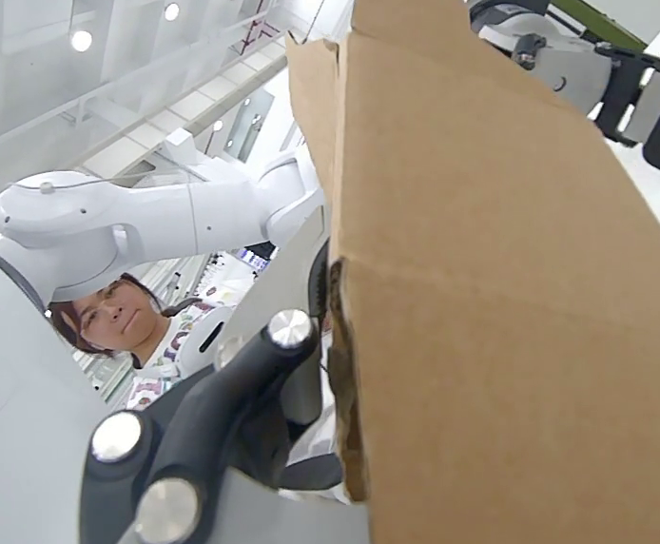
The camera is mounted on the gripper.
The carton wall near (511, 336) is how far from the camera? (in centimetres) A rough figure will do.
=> 7 centimetres
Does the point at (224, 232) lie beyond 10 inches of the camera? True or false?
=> true
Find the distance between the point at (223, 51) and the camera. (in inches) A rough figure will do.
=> 223 inches
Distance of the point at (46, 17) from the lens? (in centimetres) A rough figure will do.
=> 397 centimetres
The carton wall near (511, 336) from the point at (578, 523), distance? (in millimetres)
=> 25 millimetres
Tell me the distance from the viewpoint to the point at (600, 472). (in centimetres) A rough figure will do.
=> 6 centimetres
